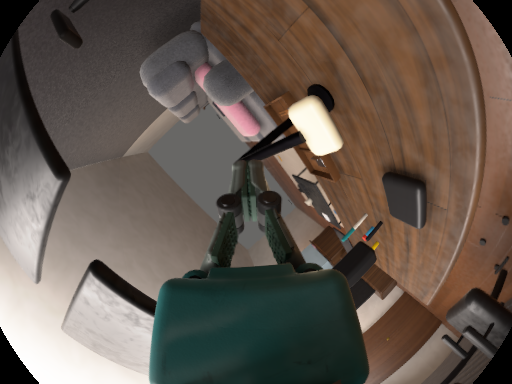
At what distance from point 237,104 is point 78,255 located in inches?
92.11

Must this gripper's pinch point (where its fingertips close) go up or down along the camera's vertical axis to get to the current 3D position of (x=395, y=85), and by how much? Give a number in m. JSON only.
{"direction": "up", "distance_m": 0.158}

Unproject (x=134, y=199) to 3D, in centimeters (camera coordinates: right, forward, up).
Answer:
(-252.1, 301.0, -15.6)

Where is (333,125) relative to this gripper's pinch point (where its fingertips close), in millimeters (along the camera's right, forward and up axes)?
(110, 71, 82)

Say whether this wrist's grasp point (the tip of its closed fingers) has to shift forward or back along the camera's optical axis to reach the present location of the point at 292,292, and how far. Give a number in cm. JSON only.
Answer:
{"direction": "back", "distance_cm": 8.8}

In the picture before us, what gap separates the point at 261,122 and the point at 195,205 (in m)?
5.490

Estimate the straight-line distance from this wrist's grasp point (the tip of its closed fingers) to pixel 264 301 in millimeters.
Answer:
99

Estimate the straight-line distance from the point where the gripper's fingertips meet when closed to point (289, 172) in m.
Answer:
4.388

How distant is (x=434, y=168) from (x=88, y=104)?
237.2 cm

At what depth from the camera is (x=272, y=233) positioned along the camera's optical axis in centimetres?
8.7

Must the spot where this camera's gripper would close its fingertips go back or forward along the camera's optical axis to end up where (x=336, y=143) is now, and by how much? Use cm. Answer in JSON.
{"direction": "forward", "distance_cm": 8.0}

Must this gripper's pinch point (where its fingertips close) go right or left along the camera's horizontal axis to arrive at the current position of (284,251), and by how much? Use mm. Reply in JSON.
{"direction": "right", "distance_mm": 19}

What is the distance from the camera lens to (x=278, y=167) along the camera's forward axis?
199.43 inches

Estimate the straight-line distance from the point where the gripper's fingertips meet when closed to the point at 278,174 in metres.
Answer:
5.772

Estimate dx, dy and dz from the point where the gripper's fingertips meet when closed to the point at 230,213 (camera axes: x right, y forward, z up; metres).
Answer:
(-0.008, -0.041, -0.019)

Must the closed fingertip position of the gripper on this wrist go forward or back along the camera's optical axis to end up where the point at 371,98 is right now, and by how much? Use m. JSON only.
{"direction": "forward", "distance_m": 0.101}

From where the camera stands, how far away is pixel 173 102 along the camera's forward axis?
4.290ft

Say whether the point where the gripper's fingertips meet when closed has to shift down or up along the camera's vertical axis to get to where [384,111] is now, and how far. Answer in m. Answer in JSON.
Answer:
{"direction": "up", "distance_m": 0.138}

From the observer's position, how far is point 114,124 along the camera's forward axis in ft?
6.122

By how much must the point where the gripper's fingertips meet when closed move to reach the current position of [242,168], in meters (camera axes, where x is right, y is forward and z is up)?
(-0.004, -0.008, 0.010)
